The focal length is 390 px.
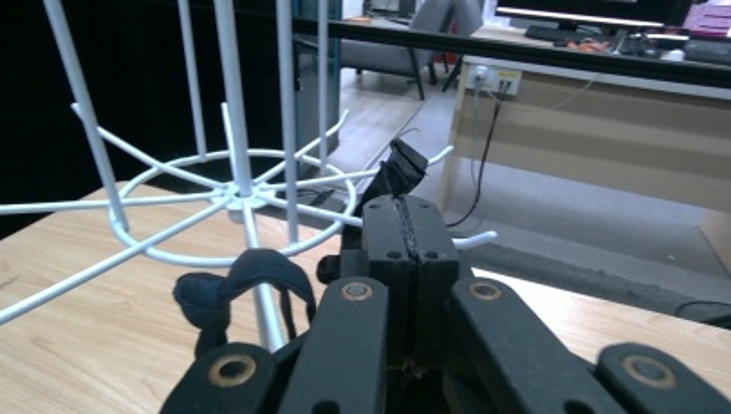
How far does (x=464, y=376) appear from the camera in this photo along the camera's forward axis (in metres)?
0.072

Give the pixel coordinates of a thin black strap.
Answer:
[399,174]

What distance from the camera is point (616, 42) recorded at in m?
1.352

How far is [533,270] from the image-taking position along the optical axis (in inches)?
57.58

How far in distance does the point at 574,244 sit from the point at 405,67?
1.884 metres

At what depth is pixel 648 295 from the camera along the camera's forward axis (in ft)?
4.509

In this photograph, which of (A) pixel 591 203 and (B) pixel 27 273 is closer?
(B) pixel 27 273

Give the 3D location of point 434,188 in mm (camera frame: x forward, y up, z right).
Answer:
(1896, 87, 331)

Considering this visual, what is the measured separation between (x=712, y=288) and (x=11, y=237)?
1959mm

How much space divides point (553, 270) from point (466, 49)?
0.939m

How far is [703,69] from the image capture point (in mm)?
807

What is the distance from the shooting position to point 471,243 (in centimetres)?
12.1

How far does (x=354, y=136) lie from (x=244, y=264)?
2300mm

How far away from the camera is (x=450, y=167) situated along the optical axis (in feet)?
5.033

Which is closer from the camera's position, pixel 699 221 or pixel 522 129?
pixel 522 129

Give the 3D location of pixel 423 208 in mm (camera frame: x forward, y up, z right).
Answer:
(111, -1, 16)

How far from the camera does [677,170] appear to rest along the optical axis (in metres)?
1.261

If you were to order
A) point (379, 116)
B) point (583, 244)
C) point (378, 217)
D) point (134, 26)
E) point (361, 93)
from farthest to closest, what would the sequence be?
1. point (361, 93)
2. point (379, 116)
3. point (583, 244)
4. point (134, 26)
5. point (378, 217)
